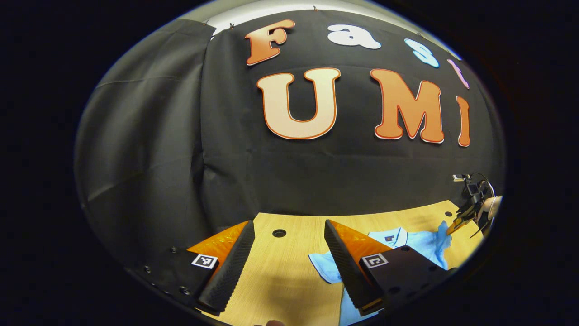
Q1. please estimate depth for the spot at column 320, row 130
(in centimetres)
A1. The depth is 46.6 cm.

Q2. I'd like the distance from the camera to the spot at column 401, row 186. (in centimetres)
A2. Roughly 44.7 cm from the viewpoint.

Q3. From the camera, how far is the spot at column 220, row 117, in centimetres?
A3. That's 56.1 cm.

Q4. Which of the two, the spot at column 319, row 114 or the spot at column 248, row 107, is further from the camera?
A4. That would be the spot at column 248, row 107.

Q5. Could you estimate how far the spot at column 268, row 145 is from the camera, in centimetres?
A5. 54.4 cm.

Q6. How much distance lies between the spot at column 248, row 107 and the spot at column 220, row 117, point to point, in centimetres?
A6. approx 14.1 cm

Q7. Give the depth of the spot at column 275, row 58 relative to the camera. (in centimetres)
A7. 44.2 cm, roughly.

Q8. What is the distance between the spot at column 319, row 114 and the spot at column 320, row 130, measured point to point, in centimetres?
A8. Approximately 6.2 cm.

